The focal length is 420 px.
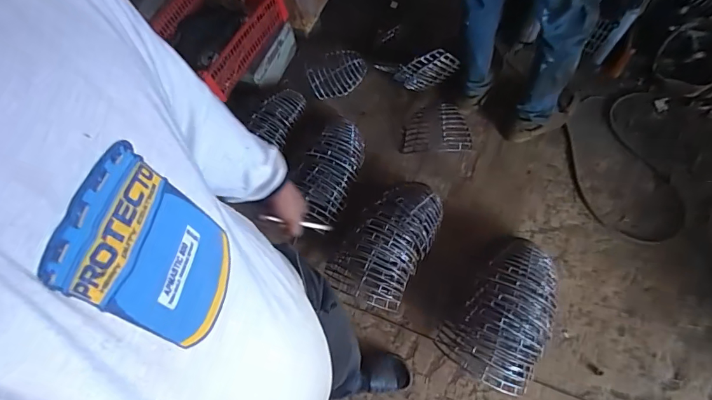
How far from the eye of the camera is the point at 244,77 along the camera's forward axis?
4.686 feet

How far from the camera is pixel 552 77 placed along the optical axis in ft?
4.047

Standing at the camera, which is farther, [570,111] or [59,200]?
[570,111]

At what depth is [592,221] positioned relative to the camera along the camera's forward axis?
4.600 ft

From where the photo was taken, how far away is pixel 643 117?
1565mm

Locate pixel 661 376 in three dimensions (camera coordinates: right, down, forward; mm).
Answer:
(884, 510, 1205)

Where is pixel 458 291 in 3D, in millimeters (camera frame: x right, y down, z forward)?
(378, 336, 1534)

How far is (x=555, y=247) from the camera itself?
135.6cm

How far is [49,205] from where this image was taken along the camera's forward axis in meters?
0.167

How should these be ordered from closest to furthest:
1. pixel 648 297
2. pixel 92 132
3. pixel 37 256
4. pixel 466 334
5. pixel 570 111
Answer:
pixel 37 256 → pixel 92 132 → pixel 466 334 → pixel 648 297 → pixel 570 111

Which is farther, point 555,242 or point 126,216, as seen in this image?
point 555,242

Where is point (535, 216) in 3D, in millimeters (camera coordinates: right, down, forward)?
(602, 54, 1397)

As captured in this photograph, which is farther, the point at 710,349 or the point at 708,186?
the point at 708,186

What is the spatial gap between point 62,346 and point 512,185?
4.661 ft

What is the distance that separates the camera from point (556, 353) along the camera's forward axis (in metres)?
1.228

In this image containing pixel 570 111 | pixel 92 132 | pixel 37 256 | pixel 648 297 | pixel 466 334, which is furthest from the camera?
pixel 570 111

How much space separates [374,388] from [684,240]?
1.088 m

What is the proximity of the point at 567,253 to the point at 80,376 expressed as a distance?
1417 mm

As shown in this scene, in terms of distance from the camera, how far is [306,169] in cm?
131.5

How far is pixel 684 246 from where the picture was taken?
1.328 m

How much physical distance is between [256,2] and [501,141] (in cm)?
99.7

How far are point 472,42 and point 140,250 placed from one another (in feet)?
4.374

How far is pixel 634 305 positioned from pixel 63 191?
152.8 cm
